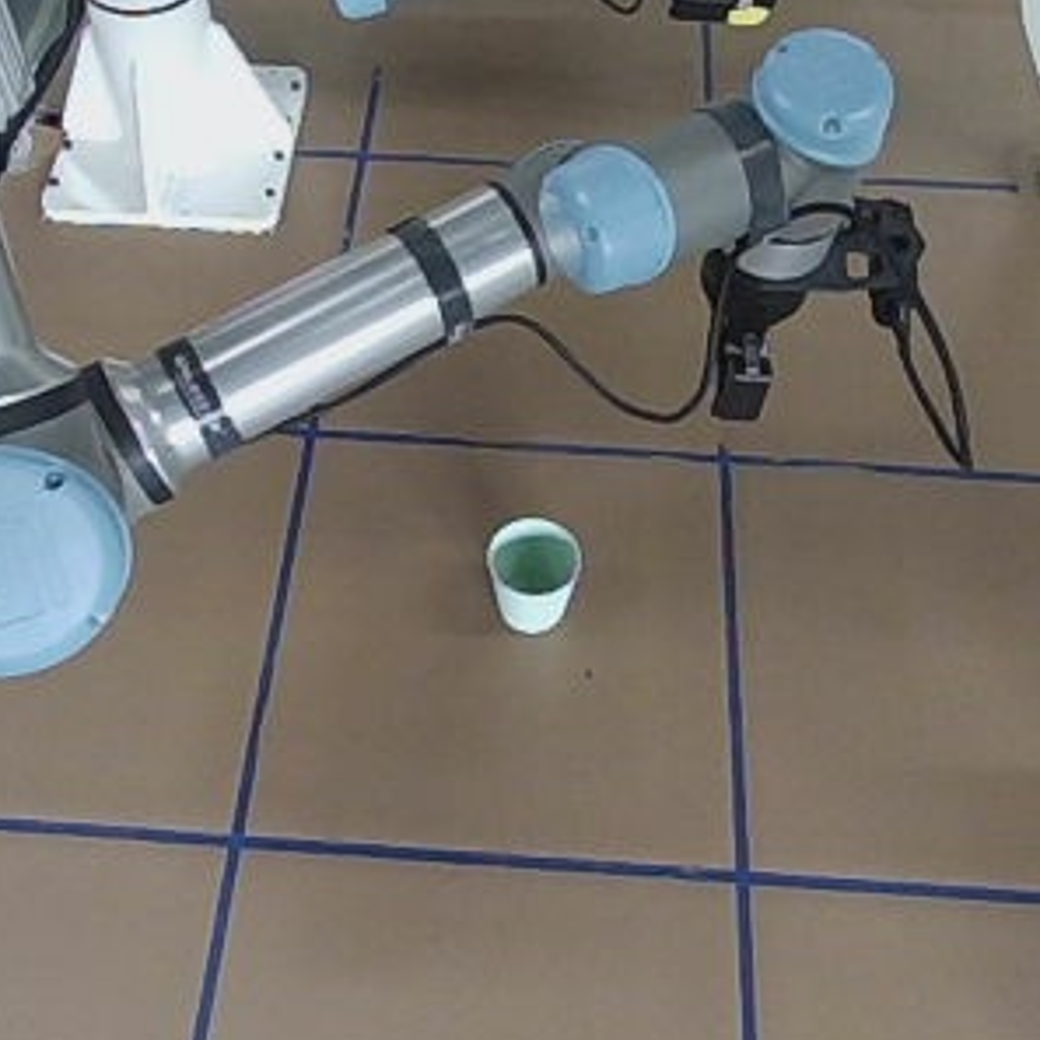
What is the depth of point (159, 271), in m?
1.38
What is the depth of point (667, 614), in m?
1.14
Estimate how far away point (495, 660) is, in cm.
111.5
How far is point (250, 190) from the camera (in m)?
1.43
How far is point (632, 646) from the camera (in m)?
1.12
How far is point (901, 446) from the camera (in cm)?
124.8
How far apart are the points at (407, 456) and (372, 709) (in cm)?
26.4
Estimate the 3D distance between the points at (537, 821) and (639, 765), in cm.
9.7
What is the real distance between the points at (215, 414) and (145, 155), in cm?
70.4
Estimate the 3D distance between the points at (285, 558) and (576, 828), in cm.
35.7
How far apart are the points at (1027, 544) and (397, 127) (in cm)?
82.9
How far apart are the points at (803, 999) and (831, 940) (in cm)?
5.1
